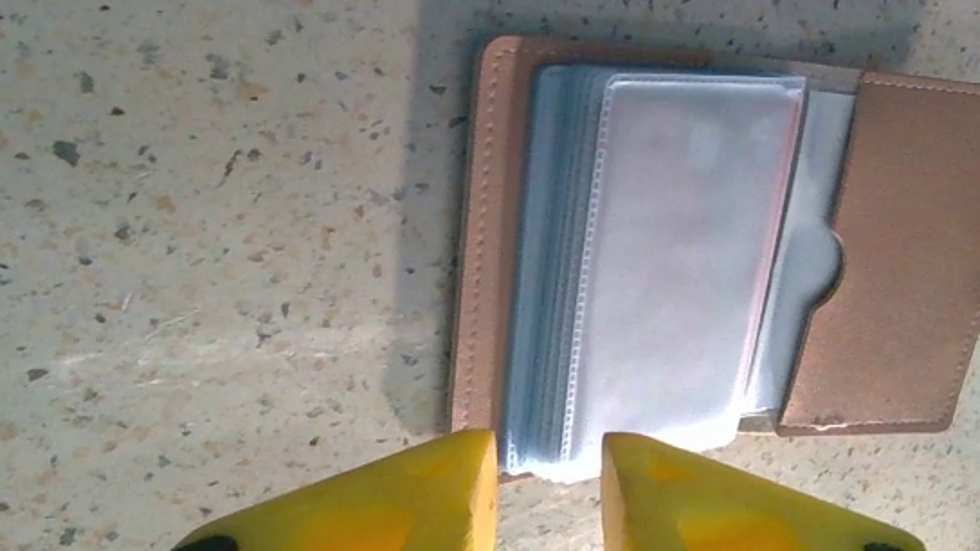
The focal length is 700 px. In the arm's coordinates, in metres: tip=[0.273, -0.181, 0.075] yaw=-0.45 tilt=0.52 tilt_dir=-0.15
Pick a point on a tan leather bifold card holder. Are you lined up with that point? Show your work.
Tan leather bifold card holder: at (941, 150)
Going straight down, the gripper lands at: (401, 288)
Gap right in the picture: about 0.138 m
Gap up in the picture: about 0.019 m
Picture right, in the arm's axes = (cos(yaw), sin(yaw)) = (cos(-0.45), sin(-0.45)) = (0.900, -0.435)
Picture up, in the arm's axes = (-sin(yaw), cos(yaw)) = (0.435, 0.900)
Move = gap right * picture right + gap up * picture up = 0.138 * (0.900, -0.435) + 0.019 * (0.435, 0.900) = (0.132, -0.043) m
New position = tip + move = (0.273, -0.181) + (0.132, -0.043) = (0.405, -0.224) m
Length of the move = sqrt(0.132^2 + (-0.043)^2) = 0.139 m
Lined up (within 0.02 m)? 0.139 >= 0.02, so no
